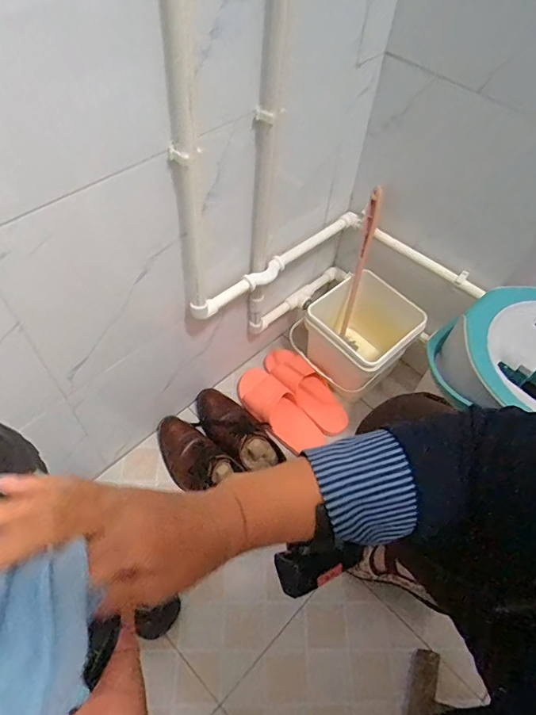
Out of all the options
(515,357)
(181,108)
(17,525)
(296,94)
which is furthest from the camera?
(296,94)

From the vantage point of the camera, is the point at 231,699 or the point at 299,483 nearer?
the point at 299,483

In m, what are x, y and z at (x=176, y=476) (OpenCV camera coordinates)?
(-0.182, 0.236, 0.899)

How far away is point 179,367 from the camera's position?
95.6cm

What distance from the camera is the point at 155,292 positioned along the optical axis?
0.85 metres

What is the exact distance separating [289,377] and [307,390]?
0.05m

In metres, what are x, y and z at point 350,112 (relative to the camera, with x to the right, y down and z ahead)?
(0.151, -0.451, 0.828)

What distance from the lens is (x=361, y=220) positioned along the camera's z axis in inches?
36.24

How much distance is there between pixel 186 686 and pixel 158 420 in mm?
467

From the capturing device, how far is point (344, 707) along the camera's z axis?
0.72 metres

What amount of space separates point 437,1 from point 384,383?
742mm

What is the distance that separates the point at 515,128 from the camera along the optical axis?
648mm

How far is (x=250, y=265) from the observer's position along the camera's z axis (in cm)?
80.1

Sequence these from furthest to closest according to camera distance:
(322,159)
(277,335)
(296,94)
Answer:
(277,335)
(322,159)
(296,94)

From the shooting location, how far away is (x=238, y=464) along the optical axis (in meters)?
0.85

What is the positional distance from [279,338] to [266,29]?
66.8cm

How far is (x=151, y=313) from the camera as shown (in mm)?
872

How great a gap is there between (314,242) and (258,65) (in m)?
0.48

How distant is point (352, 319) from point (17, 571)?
0.93 metres

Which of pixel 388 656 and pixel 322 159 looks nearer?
pixel 388 656

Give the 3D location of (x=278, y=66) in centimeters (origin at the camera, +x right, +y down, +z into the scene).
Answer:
(1.3, -34.8, 54.1)

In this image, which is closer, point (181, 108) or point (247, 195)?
point (181, 108)

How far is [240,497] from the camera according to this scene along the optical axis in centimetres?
32.7
